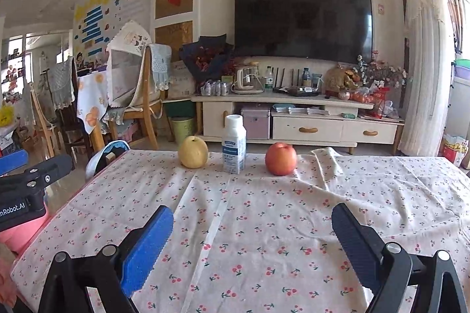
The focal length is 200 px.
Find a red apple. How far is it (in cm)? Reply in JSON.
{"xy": [281, 156], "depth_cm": 45.6}
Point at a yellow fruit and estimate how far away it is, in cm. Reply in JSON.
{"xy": [193, 153], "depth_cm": 47.9}
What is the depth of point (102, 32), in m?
1.56
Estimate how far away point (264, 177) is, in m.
0.47
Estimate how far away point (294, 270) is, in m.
0.24
